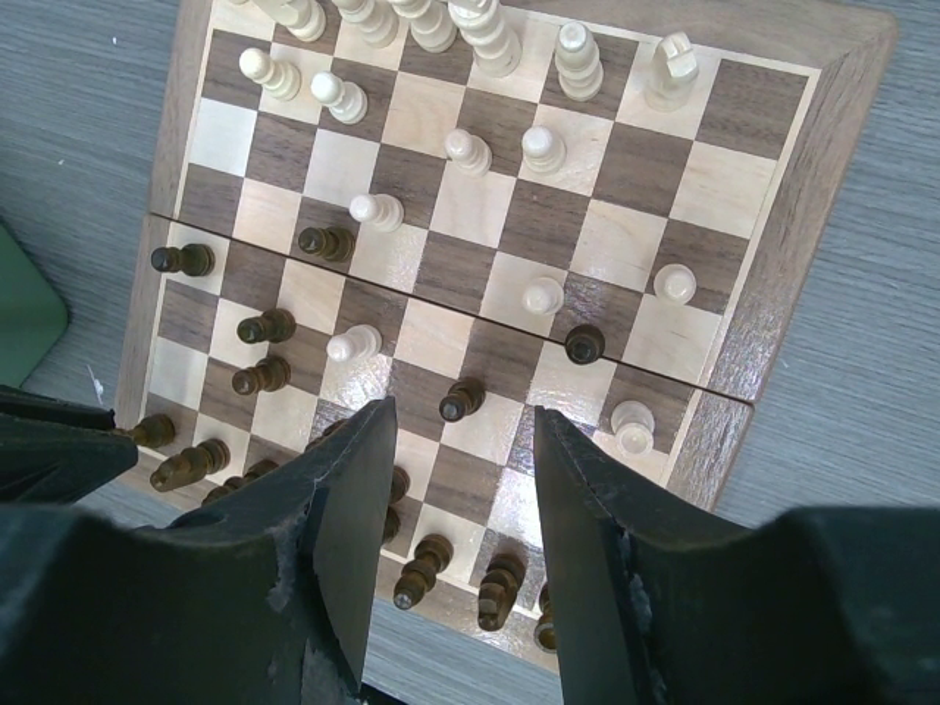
Query: Would a hand coming straight in from the right edge of the frame pass the pale pawn located at (279,77)'s horizontal position before reaching the dark brown pawn located at (435,551)'s?
A) yes B) no
Result: B
Query: To approach the dark brown pawn located at (435,551) from the side facing the pale pawn located at (279,77), do I come in from the right or left, in the camera view?
A) left B) right
Result: A
Query: Viewed upside down, would the dark brown pawn located at (435,551) look lower in the photo than the pale pawn located at (279,77)?
A) no B) yes
Result: A
